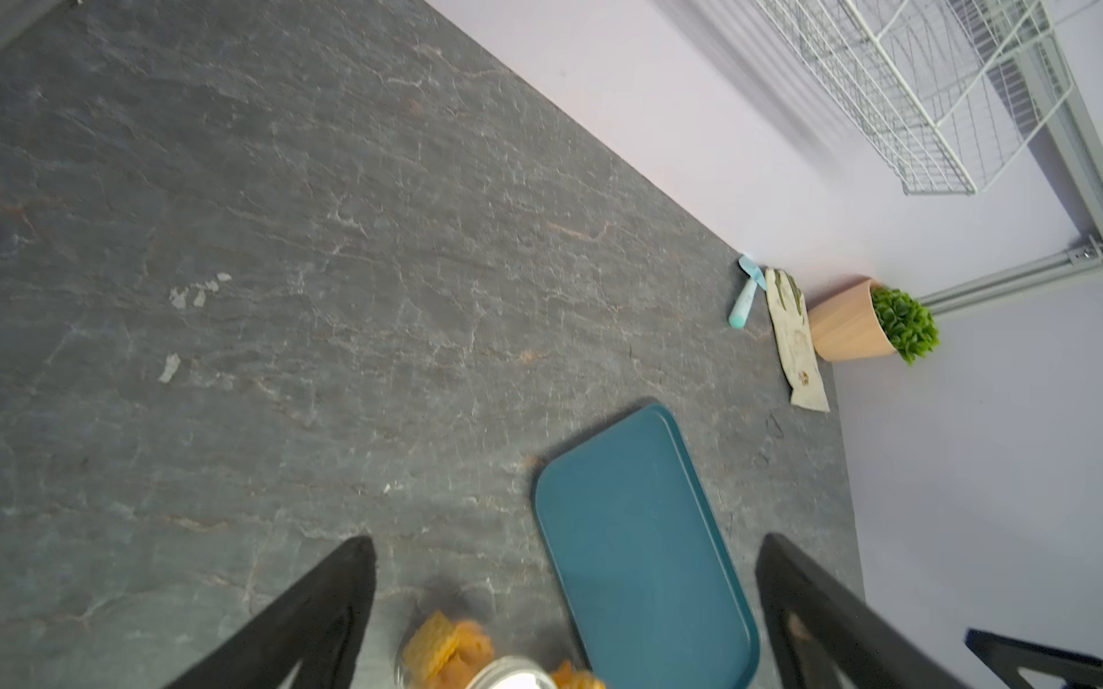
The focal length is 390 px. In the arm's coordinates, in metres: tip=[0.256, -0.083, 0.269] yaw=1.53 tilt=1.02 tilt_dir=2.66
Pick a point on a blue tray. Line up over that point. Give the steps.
Blue tray: pixel (641, 561)
Going straight down, the gripper lands at: (365, 532)
Gap right in the image ~ 0.268 m
Gap up in the image ~ -0.028 m
Image right, in the arm's axes = (cos(yaw), sin(yaw)) = (cos(1.53), sin(1.53)) = (0.041, 0.999)
Image up, in the arm's axes = (-sin(yaw), cos(yaw)) = (-0.999, 0.041)
Move = gap right * image right + gap up * image up = 0.268 * (0.041, 0.999) + (-0.028) * (-0.999, 0.041) = (0.039, 0.267) m
Target = tip + move = (0.256, -0.083) + (0.039, 0.267) = (0.295, 0.184) m
Length of the move = sqrt(0.039**2 + 0.267**2) = 0.270 m
Lined up to begin with (within 0.02 m)? 0.270 >= 0.02, so no
